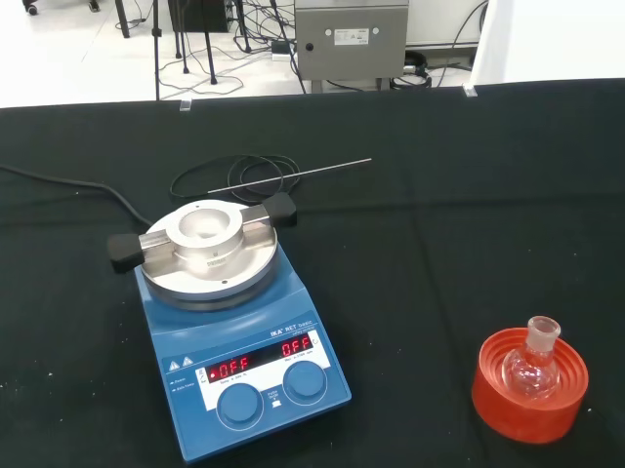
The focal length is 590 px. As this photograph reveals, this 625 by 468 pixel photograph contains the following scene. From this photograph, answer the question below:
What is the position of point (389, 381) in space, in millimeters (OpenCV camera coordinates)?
(73, 146, 593)

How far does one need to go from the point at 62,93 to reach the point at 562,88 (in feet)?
7.67

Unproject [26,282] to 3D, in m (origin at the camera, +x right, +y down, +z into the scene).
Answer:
(-0.342, 0.056, 0.713)

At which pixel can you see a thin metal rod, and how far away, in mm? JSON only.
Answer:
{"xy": [294, 175], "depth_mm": 871}

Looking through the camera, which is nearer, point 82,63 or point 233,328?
point 233,328

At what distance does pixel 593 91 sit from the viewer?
1.05m

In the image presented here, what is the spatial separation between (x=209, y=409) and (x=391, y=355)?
7.69 inches

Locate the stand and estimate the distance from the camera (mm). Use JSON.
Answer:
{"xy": [527, 402], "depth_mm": 527}

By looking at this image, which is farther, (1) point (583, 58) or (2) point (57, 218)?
(1) point (583, 58)

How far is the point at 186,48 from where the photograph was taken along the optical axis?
122.02 inches

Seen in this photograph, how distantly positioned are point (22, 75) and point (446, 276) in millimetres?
2792

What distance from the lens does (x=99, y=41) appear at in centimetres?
317.8

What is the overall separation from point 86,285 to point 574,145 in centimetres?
72.1

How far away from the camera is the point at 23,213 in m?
0.82

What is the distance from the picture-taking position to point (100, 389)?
59.5cm

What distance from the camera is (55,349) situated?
2.083 feet

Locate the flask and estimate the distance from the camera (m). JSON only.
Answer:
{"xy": [534, 366], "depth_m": 0.533}

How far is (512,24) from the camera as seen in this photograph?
5.819 feet

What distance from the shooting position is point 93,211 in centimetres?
81.7

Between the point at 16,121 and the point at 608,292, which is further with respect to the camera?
the point at 16,121
